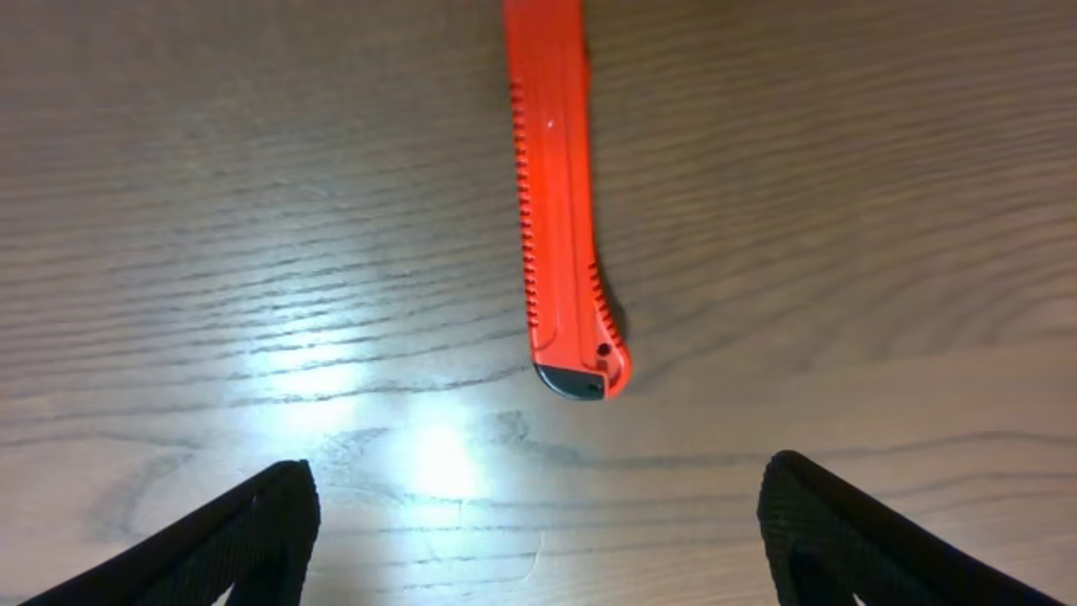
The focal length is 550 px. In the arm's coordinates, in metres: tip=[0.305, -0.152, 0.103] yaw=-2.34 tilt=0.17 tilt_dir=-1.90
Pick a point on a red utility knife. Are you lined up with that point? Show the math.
Red utility knife: pixel (581, 359)
Where the gripper would land: (488, 284)
Gap right in the picture ~ 0.033 m
Gap up in the picture ~ -0.027 m
Picture right, in the arm's axes = (cos(yaw), sin(yaw)) = (cos(-2.34), sin(-2.34)) = (-0.696, -0.718)
Picture up, in the arm's axes = (-sin(yaw), cos(yaw)) = (0.718, -0.696)
Move = gap right * picture right + gap up * picture up = 0.033 * (-0.696, -0.718) + (-0.027) * (0.718, -0.696) = (-0.042, -0.005) m
Goal = tip + move = (0.305, -0.152) + (-0.042, -0.005) = (0.263, -0.157) m
Distance to move = sqrt((-0.042)**2 + (-0.005)**2) = 0.042 m
Lined up (within 0.02 m)? 0.042 >= 0.02, so no
